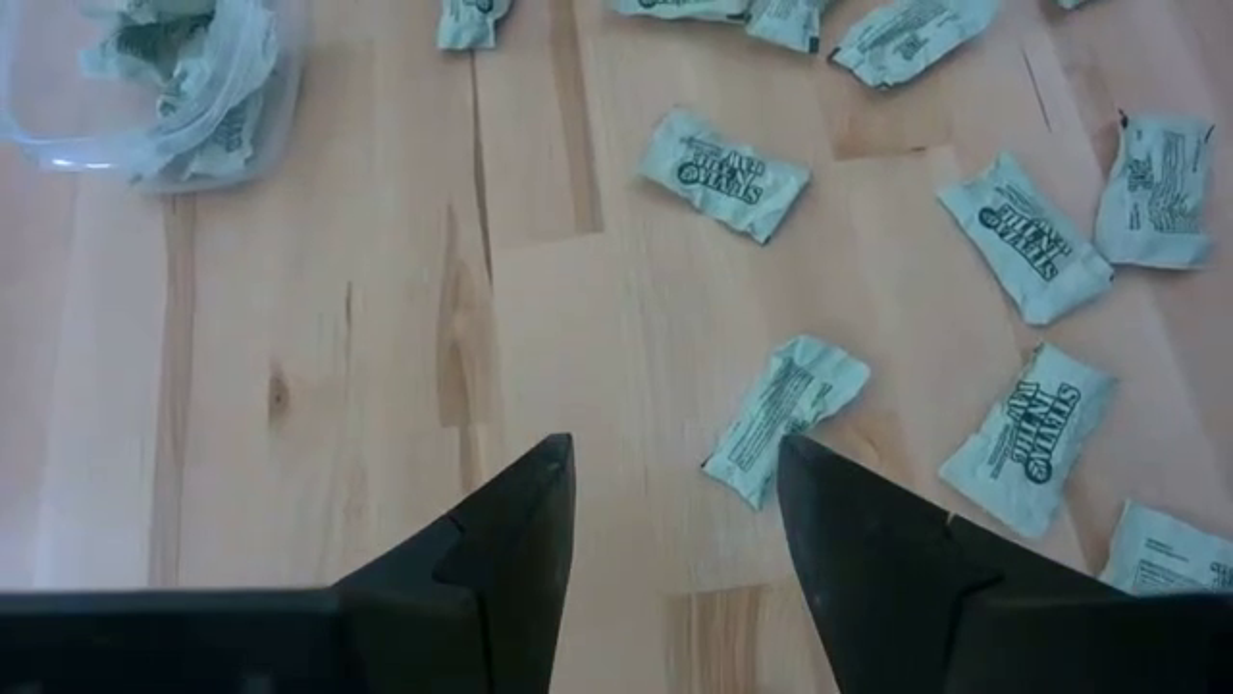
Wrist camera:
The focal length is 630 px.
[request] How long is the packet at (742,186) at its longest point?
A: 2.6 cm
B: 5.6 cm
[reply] B
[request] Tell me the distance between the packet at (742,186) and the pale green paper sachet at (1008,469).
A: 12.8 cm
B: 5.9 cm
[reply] A
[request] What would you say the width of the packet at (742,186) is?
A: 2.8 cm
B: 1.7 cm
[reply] A
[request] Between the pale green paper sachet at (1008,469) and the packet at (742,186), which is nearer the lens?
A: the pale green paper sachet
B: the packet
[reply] A
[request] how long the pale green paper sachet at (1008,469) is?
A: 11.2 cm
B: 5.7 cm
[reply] B
